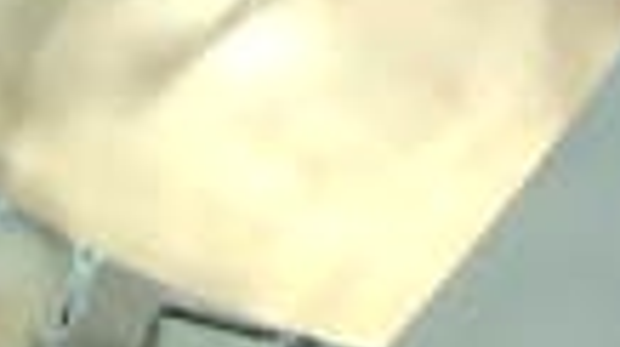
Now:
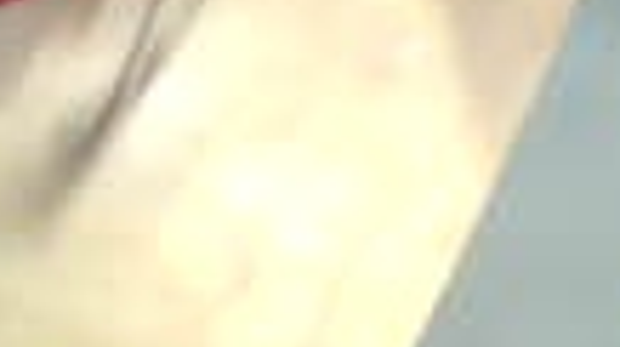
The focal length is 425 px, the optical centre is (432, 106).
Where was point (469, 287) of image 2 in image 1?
[500, 267]
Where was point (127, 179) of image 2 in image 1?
[234, 41]
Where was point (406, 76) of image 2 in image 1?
[498, 14]
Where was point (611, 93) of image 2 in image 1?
out of view
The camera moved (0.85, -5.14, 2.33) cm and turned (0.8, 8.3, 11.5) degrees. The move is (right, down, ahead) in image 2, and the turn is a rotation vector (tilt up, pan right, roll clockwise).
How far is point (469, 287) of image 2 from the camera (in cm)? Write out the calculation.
Same point in image 1: (500, 267)
Lens distortion: too large to triangulate
Estimated depth ≈ 88.9 cm
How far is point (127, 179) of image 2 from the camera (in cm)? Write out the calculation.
Same point in image 1: (234, 41)
Lens distortion: too large to triangulate
Estimated depth ≈ 21.6 cm
